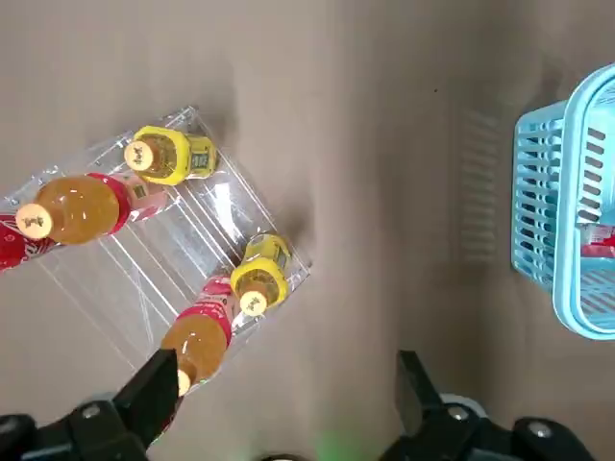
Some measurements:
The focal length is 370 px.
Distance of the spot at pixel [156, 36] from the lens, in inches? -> roughly 21.1 inches
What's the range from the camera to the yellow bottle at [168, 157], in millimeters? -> roughly 388 millimeters
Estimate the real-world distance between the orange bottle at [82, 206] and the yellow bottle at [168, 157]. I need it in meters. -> roughly 0.098 meters
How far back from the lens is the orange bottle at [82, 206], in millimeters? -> roughly 332 millimeters
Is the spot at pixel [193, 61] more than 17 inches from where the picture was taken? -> yep
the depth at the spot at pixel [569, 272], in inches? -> roughly 17.0 inches
